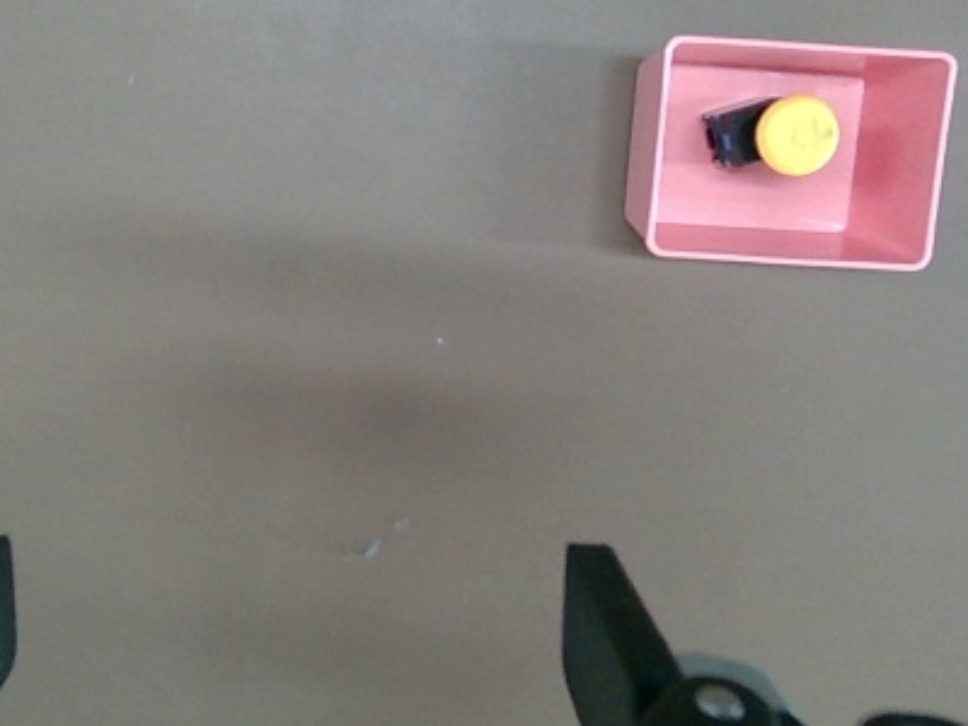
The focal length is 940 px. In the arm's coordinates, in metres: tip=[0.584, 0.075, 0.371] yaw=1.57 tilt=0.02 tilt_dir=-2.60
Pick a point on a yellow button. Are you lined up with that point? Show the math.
Yellow button: pixel (797, 127)
Spot straight below the gripper: (342, 266)
Error right in the image: about 0.221 m
Error up in the image: about 0.077 m
Image right, in the arm's axes = (cos(yaw), sin(yaw)) = (cos(1.57), sin(1.57)) = (0.001, 1.000)
Image up, in the arm's axes = (-sin(yaw), cos(yaw)) = (-1.000, 0.001)
Move = error right * image right + error up * image up = 0.221 * (0.001, 1.000) + 0.077 * (-1.000, 0.001) = (-0.077, 0.221) m
Target = tip + move = (0.584, 0.075) + (-0.077, 0.221) = (0.507, 0.296) m
Length of the move = sqrt((-0.077)^2 + 0.221^2) = 0.234 m
Lined up (within 0.02 m)? 0.234 >= 0.02, so no
